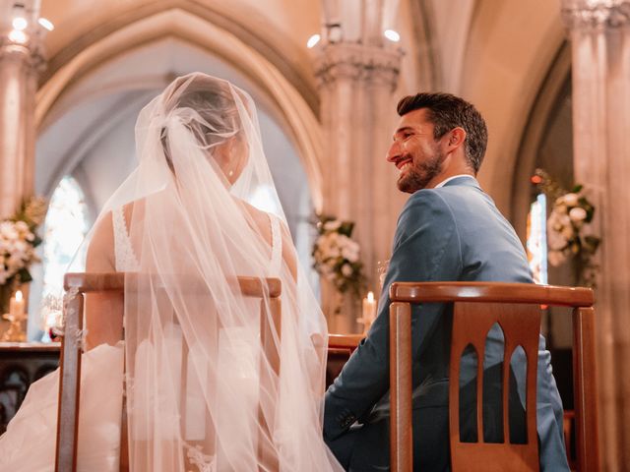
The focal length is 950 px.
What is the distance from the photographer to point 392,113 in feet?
41.2

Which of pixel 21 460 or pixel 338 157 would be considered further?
pixel 338 157

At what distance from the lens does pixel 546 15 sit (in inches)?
551

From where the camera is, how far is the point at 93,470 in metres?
2.57

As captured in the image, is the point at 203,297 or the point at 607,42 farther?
the point at 607,42

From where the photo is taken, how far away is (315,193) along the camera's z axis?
49.4 ft

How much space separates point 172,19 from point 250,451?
14989 mm

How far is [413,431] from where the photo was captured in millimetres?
2605

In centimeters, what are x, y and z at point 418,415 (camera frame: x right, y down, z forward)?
(28, 49, 260)

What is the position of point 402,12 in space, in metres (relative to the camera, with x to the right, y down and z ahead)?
(1.25, -3.22, 13.73)

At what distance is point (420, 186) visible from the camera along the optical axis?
304 cm

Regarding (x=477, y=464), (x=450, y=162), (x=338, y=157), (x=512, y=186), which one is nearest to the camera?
(x=477, y=464)

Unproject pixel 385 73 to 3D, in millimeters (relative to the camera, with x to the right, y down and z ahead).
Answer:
(892, -2065, 12094)

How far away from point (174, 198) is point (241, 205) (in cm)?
26

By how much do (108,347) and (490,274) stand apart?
1135mm

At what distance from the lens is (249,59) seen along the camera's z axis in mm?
16094

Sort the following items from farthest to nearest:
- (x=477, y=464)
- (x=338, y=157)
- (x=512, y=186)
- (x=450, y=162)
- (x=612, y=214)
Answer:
1. (x=512, y=186)
2. (x=338, y=157)
3. (x=612, y=214)
4. (x=450, y=162)
5. (x=477, y=464)

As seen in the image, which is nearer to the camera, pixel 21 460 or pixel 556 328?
pixel 21 460

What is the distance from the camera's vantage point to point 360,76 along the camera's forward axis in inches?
475

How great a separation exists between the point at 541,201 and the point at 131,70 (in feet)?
28.2

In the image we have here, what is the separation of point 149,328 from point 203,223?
425mm

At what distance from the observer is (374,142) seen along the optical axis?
1201cm

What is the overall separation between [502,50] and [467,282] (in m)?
12.8
